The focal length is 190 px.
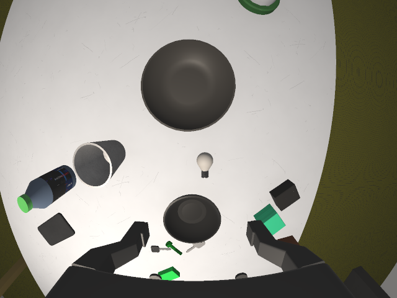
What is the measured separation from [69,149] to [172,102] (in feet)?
0.81

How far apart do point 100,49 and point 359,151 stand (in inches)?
72.47

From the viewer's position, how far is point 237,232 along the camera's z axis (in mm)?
390

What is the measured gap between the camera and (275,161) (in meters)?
0.36

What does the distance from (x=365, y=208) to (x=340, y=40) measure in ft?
5.39

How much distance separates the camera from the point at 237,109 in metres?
0.34

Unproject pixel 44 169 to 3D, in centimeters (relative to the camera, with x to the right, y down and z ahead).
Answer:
(-37.0, 4.8, 34.4)

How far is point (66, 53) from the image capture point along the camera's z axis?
0.30 metres

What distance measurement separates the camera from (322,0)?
28.6 cm

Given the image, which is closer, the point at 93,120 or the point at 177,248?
the point at 93,120

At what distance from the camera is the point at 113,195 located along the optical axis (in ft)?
1.19

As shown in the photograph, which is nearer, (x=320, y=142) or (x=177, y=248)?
(x=320, y=142)

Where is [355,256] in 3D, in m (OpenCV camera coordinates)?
(1.991, 1.355, 1.510)

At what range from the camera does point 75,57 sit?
300 mm

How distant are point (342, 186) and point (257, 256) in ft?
4.55

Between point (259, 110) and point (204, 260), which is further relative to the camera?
point (204, 260)

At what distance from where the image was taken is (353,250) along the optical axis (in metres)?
1.48
